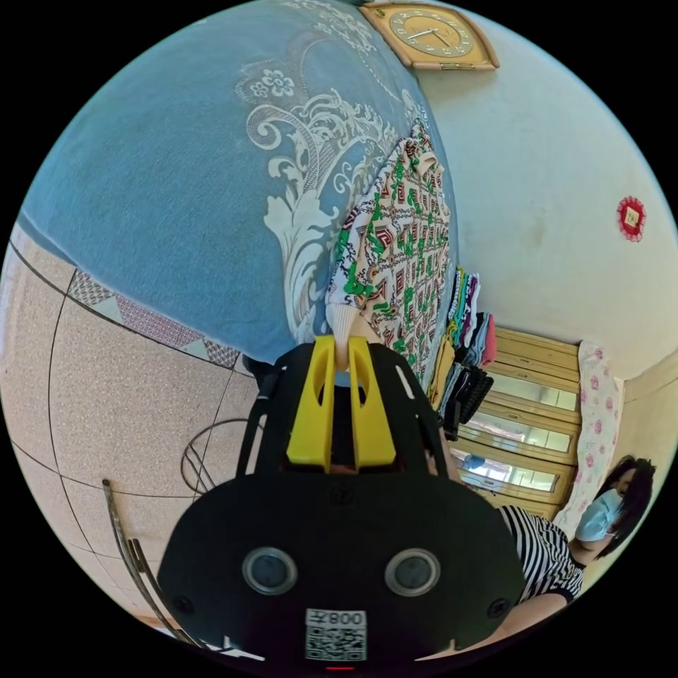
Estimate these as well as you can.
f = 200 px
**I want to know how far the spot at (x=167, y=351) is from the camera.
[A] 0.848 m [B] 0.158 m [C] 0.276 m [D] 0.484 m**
D

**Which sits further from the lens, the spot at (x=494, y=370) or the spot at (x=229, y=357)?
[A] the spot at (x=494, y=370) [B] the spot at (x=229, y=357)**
A

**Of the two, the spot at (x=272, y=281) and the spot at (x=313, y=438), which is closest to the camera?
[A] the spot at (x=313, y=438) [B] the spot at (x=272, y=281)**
A

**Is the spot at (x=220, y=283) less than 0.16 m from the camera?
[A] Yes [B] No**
A

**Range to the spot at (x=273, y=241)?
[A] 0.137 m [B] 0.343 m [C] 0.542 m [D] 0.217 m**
A

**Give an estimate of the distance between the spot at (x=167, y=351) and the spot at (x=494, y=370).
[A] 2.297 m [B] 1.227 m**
A

